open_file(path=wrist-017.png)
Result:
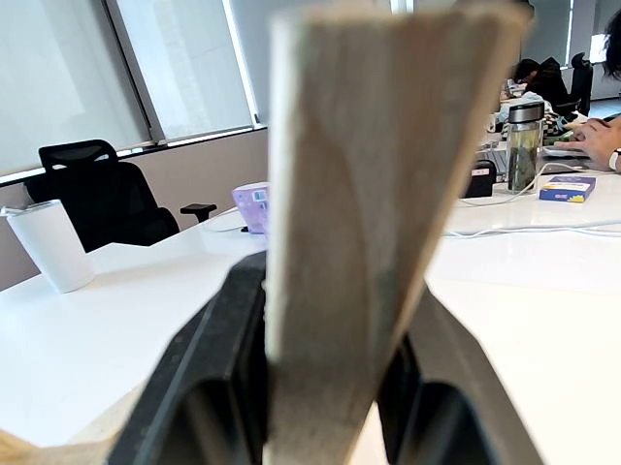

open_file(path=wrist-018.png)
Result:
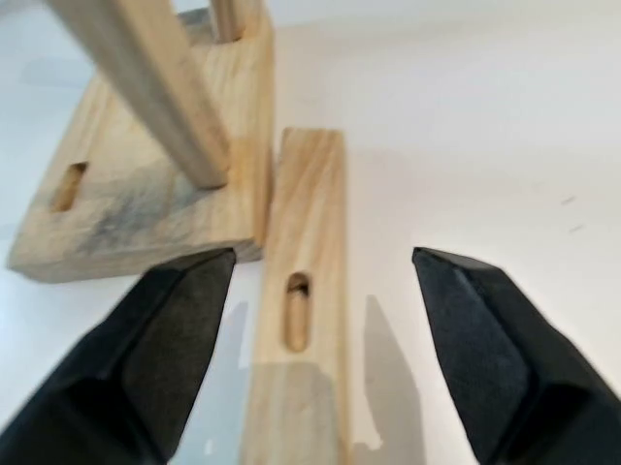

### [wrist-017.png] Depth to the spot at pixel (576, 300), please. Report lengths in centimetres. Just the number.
29.6

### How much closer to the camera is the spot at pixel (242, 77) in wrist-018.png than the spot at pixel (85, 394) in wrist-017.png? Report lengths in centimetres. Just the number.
12.1

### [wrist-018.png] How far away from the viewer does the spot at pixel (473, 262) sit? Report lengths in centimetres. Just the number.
7.7

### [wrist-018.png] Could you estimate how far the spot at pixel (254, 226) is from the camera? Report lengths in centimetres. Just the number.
13.8

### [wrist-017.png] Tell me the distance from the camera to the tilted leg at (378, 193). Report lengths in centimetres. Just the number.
5.1

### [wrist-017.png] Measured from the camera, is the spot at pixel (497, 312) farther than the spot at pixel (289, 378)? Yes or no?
Yes

